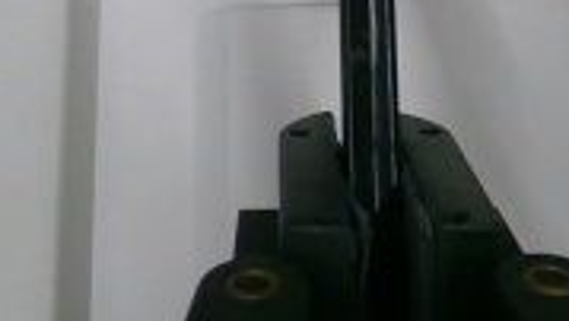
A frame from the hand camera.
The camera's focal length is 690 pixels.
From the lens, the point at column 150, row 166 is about 13 cm away.
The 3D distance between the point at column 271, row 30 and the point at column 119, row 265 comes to 5 cm.
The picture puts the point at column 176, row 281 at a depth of 13 cm.
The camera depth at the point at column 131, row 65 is 14 cm.
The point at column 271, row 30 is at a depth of 13 cm.
